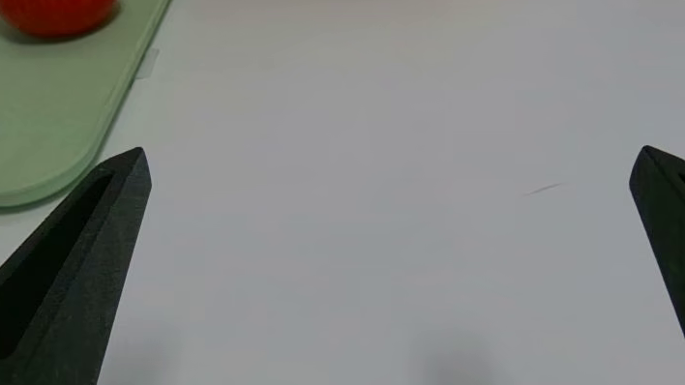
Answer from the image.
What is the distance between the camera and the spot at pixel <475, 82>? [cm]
Approximately 33.1 centimetres.
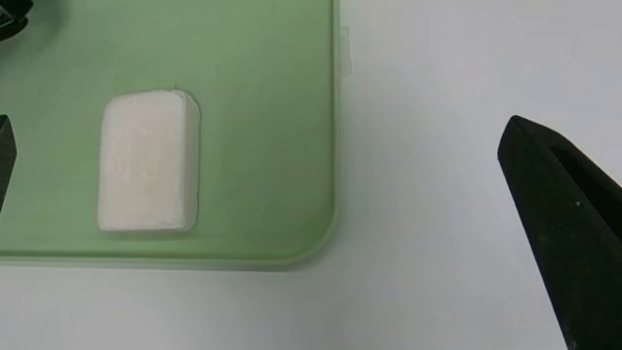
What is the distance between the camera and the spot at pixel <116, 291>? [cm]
Approximately 38.6 centimetres.
